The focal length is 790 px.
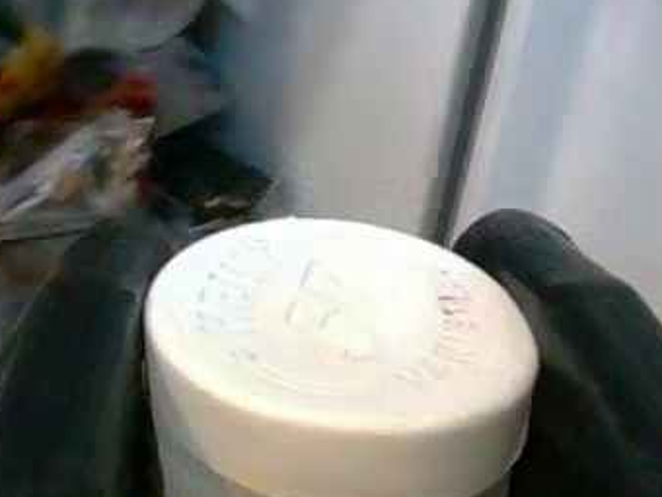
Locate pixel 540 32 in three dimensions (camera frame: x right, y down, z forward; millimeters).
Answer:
(66, -70, 258)

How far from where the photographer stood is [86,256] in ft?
0.262

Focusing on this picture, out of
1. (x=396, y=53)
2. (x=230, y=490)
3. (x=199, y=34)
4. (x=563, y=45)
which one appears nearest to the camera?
(x=230, y=490)

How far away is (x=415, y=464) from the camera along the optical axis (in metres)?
0.063

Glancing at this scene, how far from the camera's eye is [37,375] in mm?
62

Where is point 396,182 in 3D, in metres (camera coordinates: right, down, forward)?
(0.028, -0.030, 0.353)

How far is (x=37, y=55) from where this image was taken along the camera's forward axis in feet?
1.289

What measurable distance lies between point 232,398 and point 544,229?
4.5 centimetres

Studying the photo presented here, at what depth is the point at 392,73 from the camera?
342mm

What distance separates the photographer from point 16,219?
392 mm

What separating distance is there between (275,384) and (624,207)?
0.203 meters

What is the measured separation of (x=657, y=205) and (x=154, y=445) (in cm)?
19.6

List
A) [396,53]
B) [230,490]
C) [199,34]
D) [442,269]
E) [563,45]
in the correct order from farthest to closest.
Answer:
[199,34] > [396,53] > [563,45] > [442,269] > [230,490]

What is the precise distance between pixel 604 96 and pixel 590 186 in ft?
0.092

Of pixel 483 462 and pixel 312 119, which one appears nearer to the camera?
pixel 483 462

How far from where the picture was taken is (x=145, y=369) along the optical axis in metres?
0.071

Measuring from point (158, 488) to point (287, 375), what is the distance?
18mm

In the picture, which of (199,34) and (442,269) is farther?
(199,34)

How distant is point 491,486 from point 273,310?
24 mm

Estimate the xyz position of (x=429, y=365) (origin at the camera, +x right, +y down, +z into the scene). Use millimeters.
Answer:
(8, 10, 70)

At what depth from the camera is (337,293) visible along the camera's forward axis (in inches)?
3.08

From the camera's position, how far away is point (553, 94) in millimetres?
261

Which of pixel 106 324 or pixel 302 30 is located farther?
pixel 302 30
